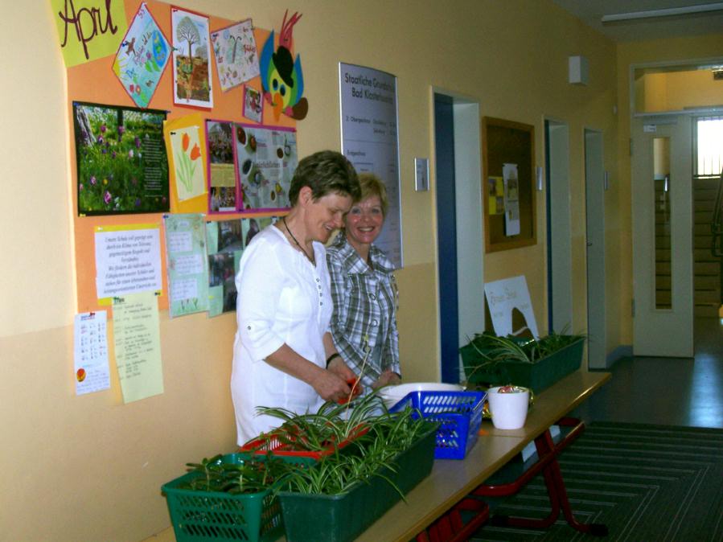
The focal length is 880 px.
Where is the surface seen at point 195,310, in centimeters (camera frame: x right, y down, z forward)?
(-54, 13, 285)

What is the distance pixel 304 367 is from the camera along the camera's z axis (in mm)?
2754

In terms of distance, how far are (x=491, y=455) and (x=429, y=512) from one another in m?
0.56

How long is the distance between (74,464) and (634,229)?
780 centimetres

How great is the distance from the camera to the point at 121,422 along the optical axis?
2557mm

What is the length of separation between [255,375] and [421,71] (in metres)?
2.32

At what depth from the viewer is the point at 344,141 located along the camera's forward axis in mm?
3766

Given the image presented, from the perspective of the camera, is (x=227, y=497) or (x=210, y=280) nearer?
(x=227, y=497)

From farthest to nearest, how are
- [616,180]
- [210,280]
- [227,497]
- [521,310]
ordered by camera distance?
1. [616,180]
2. [521,310]
3. [210,280]
4. [227,497]

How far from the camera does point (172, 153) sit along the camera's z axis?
2.73m

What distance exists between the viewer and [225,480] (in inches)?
82.4

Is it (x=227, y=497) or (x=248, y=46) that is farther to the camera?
(x=248, y=46)

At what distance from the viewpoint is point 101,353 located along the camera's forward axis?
2479 mm

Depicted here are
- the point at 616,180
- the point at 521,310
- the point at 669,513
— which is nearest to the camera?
the point at 669,513

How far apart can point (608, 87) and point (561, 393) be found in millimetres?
5833

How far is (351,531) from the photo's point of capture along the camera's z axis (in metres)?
2.01

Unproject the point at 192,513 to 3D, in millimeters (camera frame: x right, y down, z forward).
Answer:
(-387, 556, 2020)

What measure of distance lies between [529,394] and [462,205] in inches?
91.1

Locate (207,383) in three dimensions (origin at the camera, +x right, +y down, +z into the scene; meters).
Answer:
(-0.51, 0.37, 2.92)

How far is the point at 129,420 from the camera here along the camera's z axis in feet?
8.49

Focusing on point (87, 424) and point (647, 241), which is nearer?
point (87, 424)

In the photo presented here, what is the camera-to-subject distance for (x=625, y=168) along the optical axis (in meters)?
9.19

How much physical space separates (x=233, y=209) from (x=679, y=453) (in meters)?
3.87
